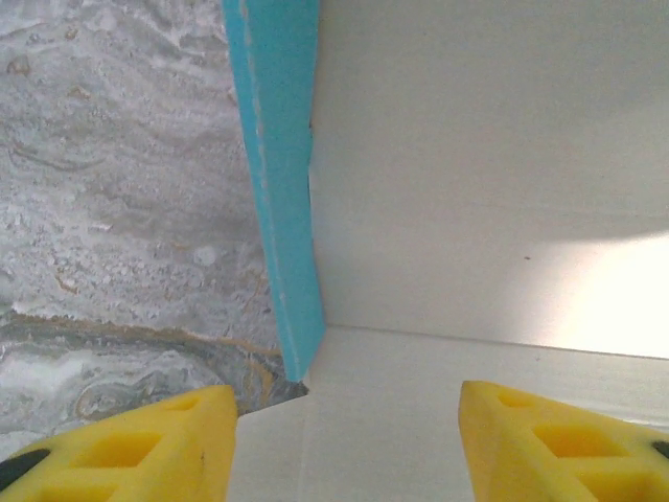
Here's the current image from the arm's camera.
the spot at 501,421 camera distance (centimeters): 7.1
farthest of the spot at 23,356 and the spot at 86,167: spot at 86,167
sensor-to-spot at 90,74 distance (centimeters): 23.0
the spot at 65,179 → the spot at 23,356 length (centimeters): 8.7
